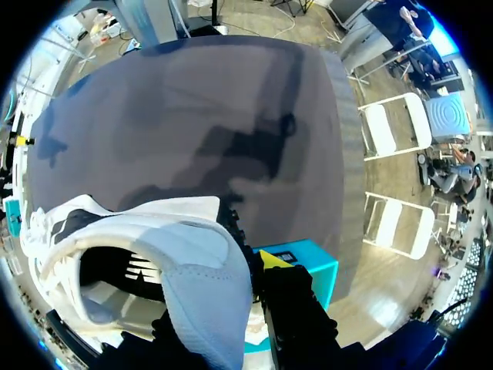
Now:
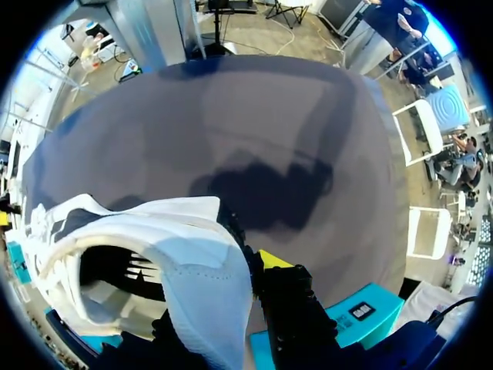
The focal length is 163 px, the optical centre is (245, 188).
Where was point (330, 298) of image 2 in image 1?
[252, 237]
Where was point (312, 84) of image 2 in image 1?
[254, 53]
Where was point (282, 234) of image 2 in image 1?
[200, 156]
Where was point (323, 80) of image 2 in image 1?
[268, 51]
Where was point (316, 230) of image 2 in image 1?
[231, 159]
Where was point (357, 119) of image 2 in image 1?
[296, 80]
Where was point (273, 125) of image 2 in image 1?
[209, 81]
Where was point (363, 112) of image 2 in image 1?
[307, 76]
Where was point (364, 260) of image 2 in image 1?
[293, 206]
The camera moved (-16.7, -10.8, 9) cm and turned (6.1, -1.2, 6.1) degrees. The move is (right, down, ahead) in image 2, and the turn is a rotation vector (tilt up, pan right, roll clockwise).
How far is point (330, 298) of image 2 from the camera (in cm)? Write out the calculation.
Match in image 1: (252, 237)
Lens distortion: too large to triangulate
Depth ~ 28.9 cm
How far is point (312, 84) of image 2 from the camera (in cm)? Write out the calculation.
Match in image 1: (254, 53)
Lens distortion: too large to triangulate
Depth ~ 30.9 cm
